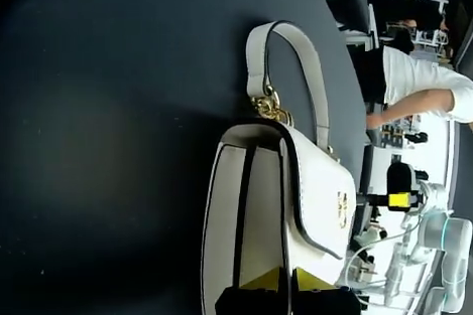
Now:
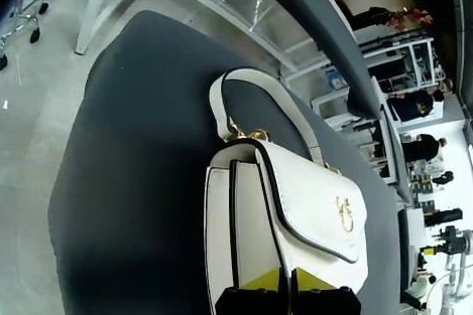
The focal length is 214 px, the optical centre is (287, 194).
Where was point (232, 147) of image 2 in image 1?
moved
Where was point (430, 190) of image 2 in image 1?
[399, 145]
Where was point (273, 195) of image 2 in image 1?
moved
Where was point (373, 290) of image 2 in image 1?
hidden
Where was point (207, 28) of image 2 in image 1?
out of view
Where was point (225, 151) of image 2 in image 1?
moved
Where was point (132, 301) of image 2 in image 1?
on the gripper
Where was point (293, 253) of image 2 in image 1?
moved
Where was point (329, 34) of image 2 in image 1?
out of view
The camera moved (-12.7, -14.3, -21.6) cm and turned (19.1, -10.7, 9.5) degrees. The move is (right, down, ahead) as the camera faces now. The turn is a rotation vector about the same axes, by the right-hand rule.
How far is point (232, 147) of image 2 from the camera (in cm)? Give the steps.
In image 1: it moved, so can't triangulate
Estimated depth ≈ 12.9 cm
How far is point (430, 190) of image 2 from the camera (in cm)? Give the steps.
In image 1: (399, 145)
Lens distortion: too large to triangulate
Estimated depth ≈ 398.7 cm
